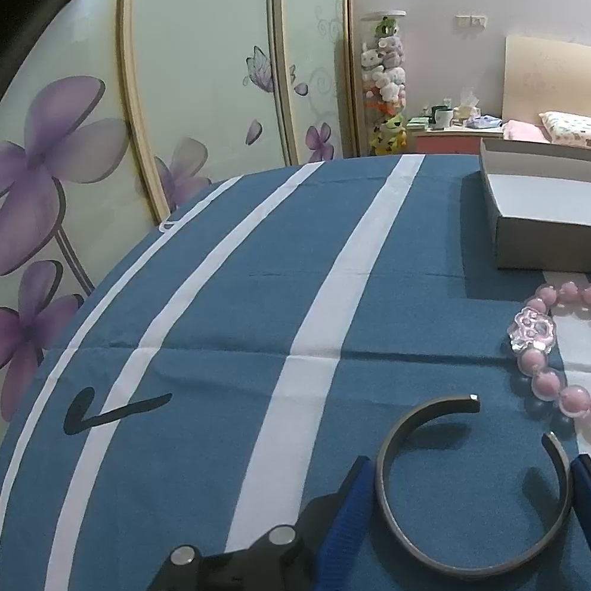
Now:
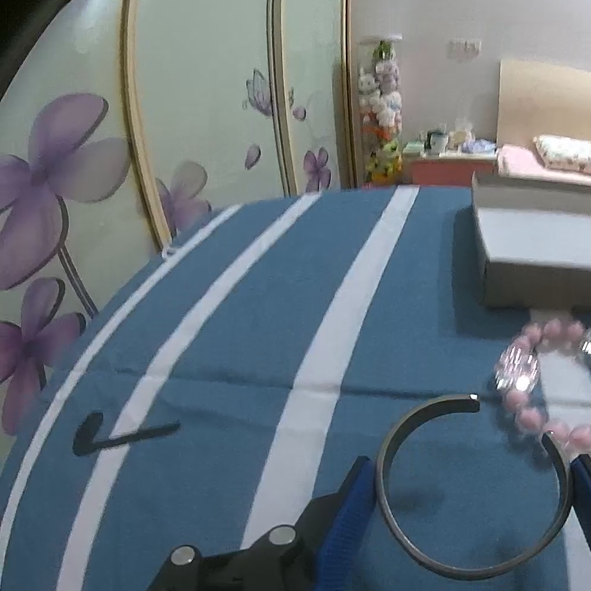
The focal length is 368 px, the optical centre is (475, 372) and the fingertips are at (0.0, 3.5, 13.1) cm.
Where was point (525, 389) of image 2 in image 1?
[542, 350]
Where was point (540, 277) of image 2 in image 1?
[554, 235]
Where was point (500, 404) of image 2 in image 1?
[515, 366]
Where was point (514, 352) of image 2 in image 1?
[529, 315]
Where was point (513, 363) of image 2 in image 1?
[527, 325]
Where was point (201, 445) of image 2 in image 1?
[192, 415]
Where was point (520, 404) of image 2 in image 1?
[537, 366]
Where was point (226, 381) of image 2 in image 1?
[221, 349]
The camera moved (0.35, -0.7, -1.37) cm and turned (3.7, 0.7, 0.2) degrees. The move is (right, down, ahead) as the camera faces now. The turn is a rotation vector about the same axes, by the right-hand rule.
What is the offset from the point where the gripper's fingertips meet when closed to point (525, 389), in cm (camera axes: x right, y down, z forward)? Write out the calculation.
In image 1: (542, 350)
Lens distortion: small
Corrected for the turn = (542, 350) rotated by (-3.7, -0.7, -0.2) degrees = (537, 374)
Disparity in y = 374 − 389 = -15 px
Pixels from centre = 374 − 372 = 2 px
Depth = (focal length × move down − pixels from centre × move ahead) ÷ disparity = (368 × (-0.7) − 2 × (-1.37)) ÷ (-15) = (-257.6 − (-2.74)) ÷ (-15) = -254.86 ÷ (-15) = 17.0 cm
Right of the camera = (x − centre x) × depth ÷ focal length = (525 − 475) × 17.0 ÷ 368 = 2.3 cm
Down from the camera = (y − centre y) × depth ÷ focal length = (389 − 372) × 17.0 ÷ 368 = 0.8 cm
Offset = (right, down, depth) − fingertips = (2.3, 0.8, 17.0) − (0.0, 3.5, 13.1) = (2.3, -2.7, 3.9) cm
If I closed now, would that point be between the fingertips? no
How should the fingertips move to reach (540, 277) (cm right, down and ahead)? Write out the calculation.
In image 1: (554, 235)
Lens distortion: too large to triangulate
Depth by eye ≈ 21.6 cm
Right of the camera ≈ 4.0 cm
Down from the camera ≈ -5.8 cm
Offset = (right, down, depth) − fingertips = (4.0, -5.8, 21.6) − (0.0, 3.5, 13.1) = (4.0, -9.3, 8.5) cm
If I closed now, would that point be between the fingertips? no
